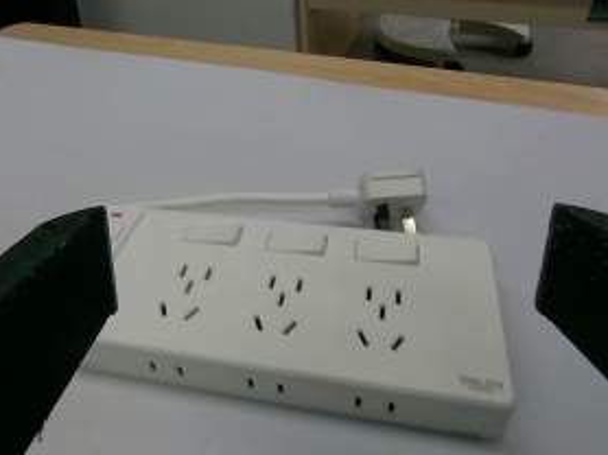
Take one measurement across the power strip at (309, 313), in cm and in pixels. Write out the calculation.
Physical span ~ 8.7 cm
Edge pixels: (294, 405), (324, 226)
Apparent span = sqrt((324 - 294)**2 + (405 - 226)**2) = 181 px
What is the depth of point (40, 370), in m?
0.070
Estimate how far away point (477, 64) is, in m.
1.791
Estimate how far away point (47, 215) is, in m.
0.307
